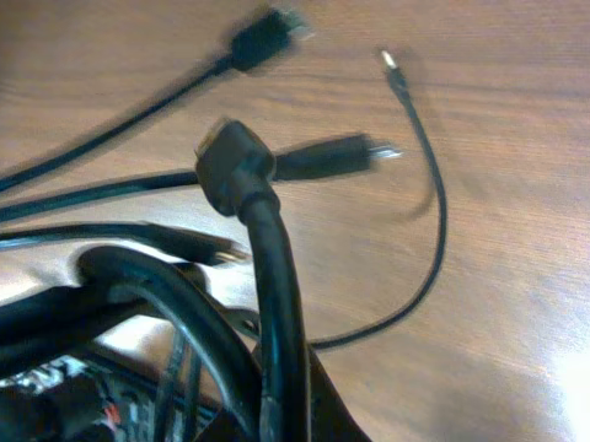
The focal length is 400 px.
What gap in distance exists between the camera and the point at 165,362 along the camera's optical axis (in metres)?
0.467

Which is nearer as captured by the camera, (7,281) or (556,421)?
(556,421)

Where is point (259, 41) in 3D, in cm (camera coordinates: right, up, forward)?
(-1.2, 6.1, 13.4)

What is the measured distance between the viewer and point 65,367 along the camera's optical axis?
1.683ft

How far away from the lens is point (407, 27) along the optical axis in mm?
297

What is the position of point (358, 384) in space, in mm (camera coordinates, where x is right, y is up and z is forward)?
(56, -145, 353)

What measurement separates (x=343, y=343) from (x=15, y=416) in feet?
1.103

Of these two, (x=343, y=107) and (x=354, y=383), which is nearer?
(x=343, y=107)

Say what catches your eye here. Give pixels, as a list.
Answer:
- plug (230,155)

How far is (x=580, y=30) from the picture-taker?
0.820 feet

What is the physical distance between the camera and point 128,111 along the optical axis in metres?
0.443

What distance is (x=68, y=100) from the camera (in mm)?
489

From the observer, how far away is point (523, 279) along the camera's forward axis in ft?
0.929

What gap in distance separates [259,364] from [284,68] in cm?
31.4

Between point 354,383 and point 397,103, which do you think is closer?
point 397,103

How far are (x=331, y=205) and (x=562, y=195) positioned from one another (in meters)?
0.166

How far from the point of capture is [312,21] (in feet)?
1.082

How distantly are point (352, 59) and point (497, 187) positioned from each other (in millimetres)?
148
